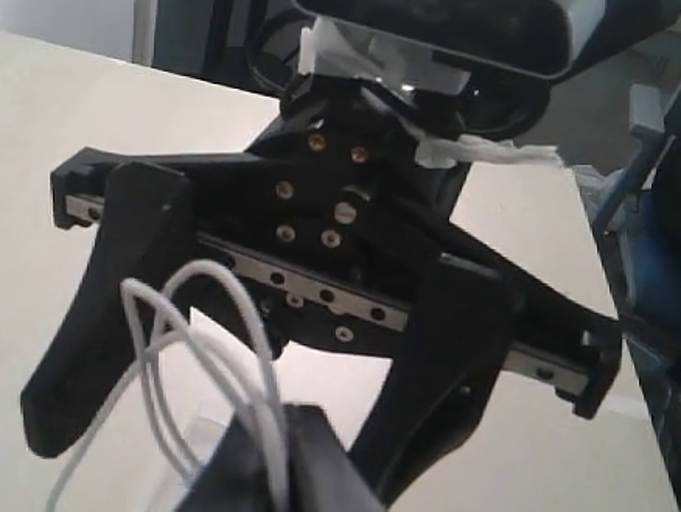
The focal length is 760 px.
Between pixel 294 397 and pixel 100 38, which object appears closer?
pixel 294 397

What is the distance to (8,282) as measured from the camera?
556 millimetres

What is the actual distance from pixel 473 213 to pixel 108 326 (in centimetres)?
64.2

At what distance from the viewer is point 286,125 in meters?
0.210

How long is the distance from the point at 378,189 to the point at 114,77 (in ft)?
2.406

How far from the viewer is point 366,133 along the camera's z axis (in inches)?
8.01

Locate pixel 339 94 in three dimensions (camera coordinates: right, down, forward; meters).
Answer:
(0.000, -0.044, 0.207)

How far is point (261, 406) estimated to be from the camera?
113 mm

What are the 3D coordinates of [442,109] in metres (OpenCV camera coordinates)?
(0.027, -0.040, 0.211)

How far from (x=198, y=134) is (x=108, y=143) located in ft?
0.326

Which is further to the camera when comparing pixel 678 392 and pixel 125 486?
pixel 678 392

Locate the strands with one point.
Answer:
(224, 363)

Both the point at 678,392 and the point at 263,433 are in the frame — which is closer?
the point at 263,433

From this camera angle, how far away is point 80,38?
3.799 feet

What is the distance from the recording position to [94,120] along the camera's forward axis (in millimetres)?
770

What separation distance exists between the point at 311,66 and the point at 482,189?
2.118 feet

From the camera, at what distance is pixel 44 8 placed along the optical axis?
3.300ft

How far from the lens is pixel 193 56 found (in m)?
2.598
